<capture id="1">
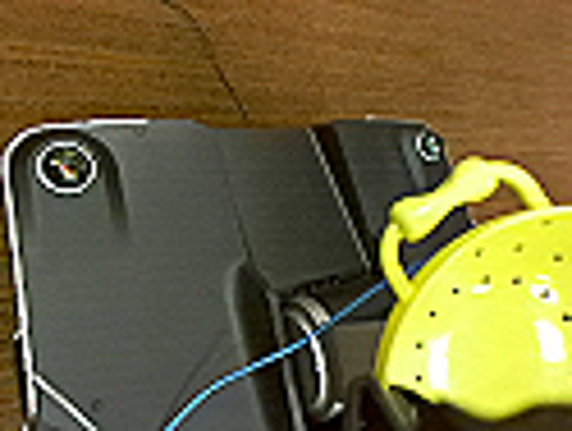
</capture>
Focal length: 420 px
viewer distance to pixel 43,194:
0.420 m
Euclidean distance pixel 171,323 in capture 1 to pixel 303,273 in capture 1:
0.185 m
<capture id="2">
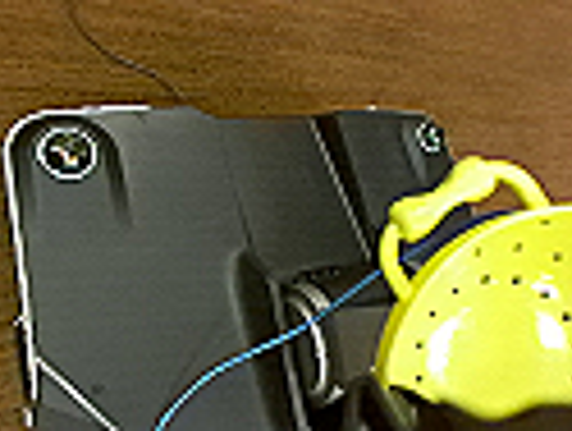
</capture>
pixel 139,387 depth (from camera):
0.397 m
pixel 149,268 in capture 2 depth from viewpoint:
0.433 m
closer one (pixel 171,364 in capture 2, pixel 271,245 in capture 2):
pixel 171,364 in capture 2
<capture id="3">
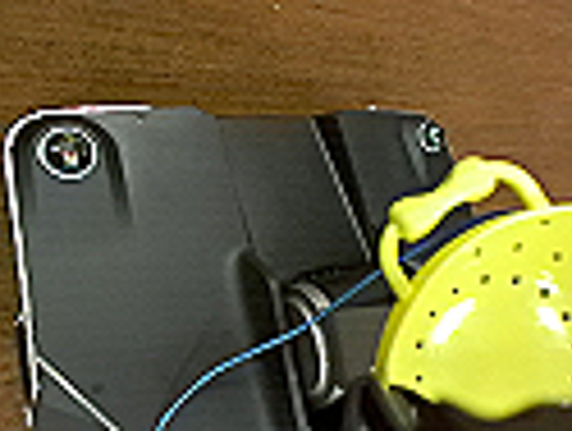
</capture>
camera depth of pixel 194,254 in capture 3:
0.453 m
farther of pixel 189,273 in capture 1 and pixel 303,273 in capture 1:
pixel 303,273 in capture 1
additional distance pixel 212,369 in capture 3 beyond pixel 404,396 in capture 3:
0.307 m
